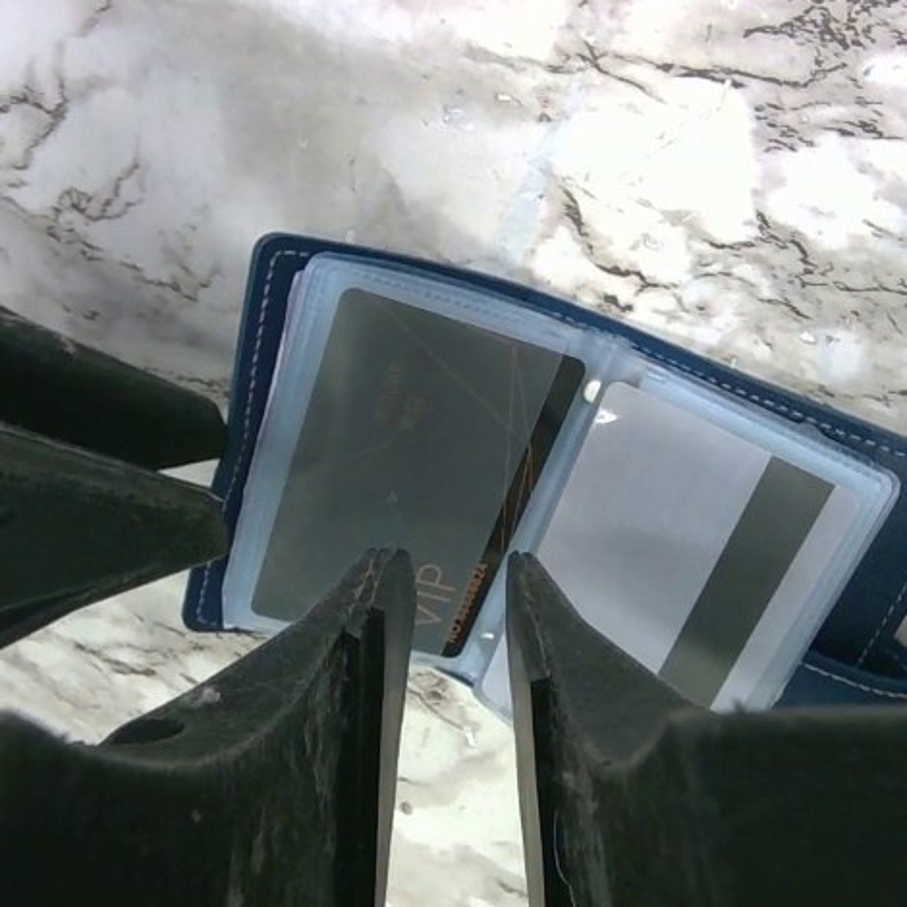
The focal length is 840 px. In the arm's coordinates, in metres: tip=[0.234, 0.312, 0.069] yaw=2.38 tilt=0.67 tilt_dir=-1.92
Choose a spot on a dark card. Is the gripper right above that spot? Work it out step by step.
Dark card: pixel (404, 410)
Where the gripper would land: (512, 504)
Gap right in the picture ≈ -0.021 m
Gap up in the picture ≈ 0.022 m
Picture right, in the arm's axes = (cos(yaw), sin(yaw)) = (cos(2.38), sin(2.38)) = (-0.724, 0.690)
Picture up, in the arm's axes = (-sin(yaw), cos(yaw)) = (-0.690, -0.724)
Move = gap right × picture right + gap up × picture up = -0.021 × (-0.724, 0.690) + 0.022 × (-0.690, -0.724) = (0.000, -0.030) m
New position = tip + move = (0.234, 0.312) + (0.000, -0.030) = (0.234, 0.282) m
Length of the move = √(0.000² + (-0.030)²) = 0.030 m
Lined up (within 0.02 m)? 0.030 ≥ 0.02, so no
